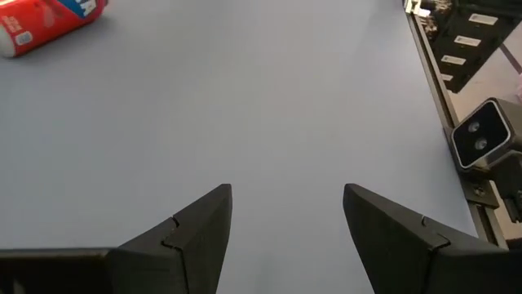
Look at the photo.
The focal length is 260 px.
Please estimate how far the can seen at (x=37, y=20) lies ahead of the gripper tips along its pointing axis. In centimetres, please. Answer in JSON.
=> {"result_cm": 17.9}
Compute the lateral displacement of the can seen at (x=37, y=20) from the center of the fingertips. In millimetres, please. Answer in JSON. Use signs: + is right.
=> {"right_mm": -226}
